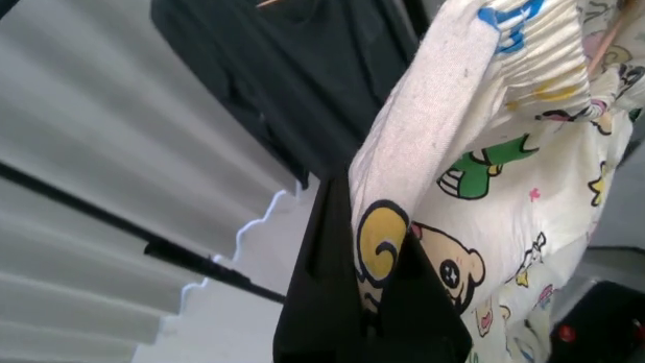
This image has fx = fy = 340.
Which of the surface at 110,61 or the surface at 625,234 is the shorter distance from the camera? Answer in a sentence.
Between the surface at 110,61 and the surface at 625,234, the one that comes first in depth is the surface at 625,234.
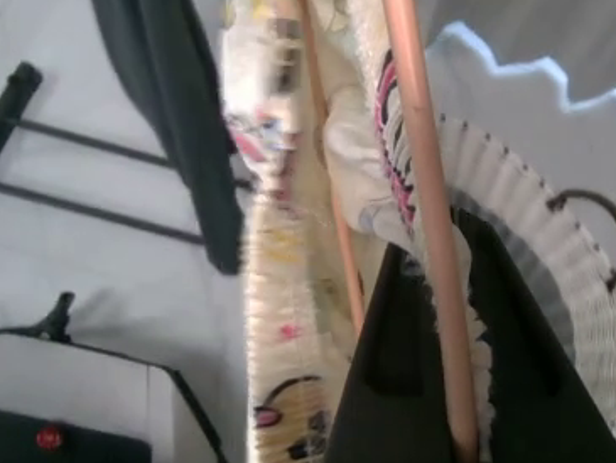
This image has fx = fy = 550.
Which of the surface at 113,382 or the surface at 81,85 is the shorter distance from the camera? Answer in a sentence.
Between the surface at 113,382 and the surface at 81,85, the one that comes first in depth is the surface at 113,382.
